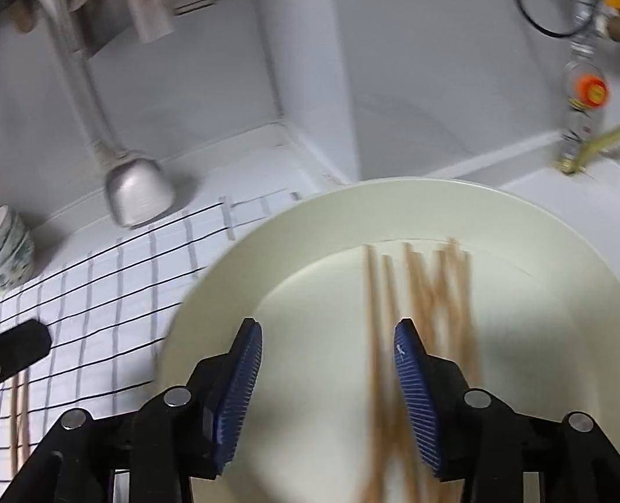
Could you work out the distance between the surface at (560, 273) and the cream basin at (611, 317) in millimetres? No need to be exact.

About 58 millimetres

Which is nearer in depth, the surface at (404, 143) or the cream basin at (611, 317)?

The cream basin at (611, 317)

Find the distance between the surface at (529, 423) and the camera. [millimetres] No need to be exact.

About 68 millimetres

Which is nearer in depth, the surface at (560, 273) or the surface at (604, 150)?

The surface at (560, 273)

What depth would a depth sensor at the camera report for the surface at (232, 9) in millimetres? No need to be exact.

About 400 millimetres

